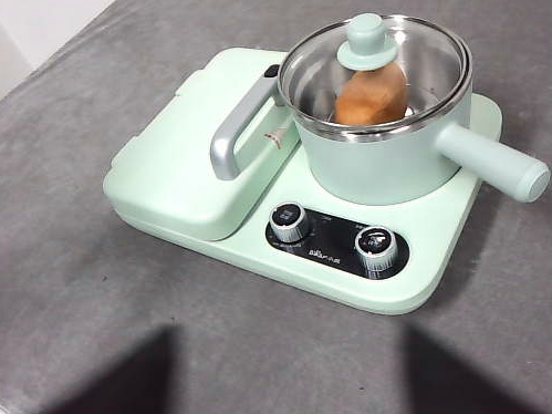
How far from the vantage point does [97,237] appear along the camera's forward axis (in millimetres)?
607

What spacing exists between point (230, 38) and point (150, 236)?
403 millimetres

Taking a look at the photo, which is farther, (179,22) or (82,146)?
(179,22)

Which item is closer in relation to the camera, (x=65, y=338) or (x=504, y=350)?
(x=504, y=350)

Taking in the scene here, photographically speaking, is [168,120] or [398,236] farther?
[168,120]

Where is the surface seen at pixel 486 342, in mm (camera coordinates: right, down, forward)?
(169, 109, 398)

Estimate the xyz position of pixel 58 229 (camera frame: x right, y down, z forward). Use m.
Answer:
(-0.274, 0.029, 0.637)

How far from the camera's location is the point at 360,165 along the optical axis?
411 mm

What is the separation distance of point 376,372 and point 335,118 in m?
0.216

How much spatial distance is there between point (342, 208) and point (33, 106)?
2.104 ft

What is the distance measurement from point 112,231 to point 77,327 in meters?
0.125

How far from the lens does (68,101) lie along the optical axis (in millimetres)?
840

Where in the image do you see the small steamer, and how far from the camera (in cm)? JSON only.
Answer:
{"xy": [389, 171], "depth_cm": 41.1}

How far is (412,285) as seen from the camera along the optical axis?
388 millimetres

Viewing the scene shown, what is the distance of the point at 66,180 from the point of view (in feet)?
2.295

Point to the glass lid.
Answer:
(426, 54)

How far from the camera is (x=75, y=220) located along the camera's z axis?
639 mm

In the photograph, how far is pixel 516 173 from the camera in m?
0.349

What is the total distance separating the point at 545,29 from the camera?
2.043ft
